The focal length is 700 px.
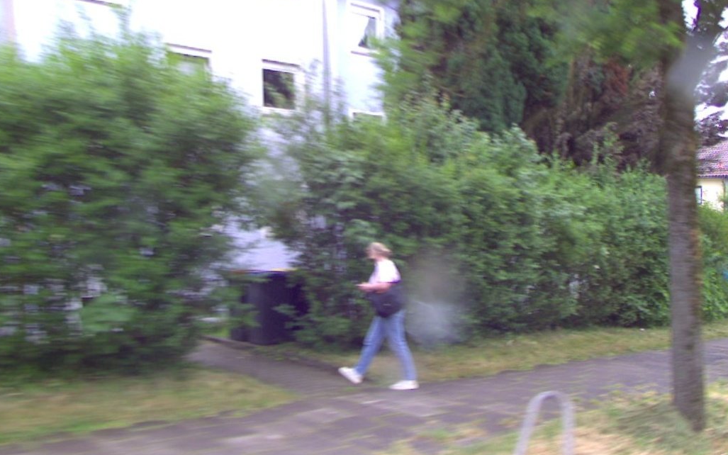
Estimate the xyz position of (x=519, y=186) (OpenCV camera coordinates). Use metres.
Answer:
(2.20, -0.55, 10.15)

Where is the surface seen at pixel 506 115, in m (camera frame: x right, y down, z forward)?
(2.45, -1.85, 12.40)

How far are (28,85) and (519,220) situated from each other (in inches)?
285

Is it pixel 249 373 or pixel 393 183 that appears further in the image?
pixel 393 183

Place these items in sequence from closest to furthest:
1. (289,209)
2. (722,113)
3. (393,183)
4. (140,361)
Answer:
(140,361) → (393,183) → (289,209) → (722,113)

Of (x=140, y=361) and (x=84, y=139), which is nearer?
(x=84, y=139)

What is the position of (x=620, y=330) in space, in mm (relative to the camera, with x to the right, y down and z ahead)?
(4725, 1836, 13073)

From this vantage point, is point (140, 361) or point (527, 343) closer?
point (140, 361)

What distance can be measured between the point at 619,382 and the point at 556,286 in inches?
164

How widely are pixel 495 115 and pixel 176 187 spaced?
675 cm

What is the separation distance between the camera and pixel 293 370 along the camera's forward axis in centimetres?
856

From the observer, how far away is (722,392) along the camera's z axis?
7.52 m

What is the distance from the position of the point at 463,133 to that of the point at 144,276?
5.57 meters

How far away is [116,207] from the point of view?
6.78 metres

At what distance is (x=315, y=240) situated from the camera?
407 inches

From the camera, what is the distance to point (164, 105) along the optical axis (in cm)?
657

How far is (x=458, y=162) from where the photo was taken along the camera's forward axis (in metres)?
9.98

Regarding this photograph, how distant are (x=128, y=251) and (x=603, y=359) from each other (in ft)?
22.6

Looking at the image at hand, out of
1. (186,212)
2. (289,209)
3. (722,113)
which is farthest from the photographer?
(722,113)

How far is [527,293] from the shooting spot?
1173 centimetres

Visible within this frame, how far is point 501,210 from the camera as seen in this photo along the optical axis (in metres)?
10.2

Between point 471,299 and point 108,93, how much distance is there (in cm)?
644

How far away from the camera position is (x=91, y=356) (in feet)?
23.5
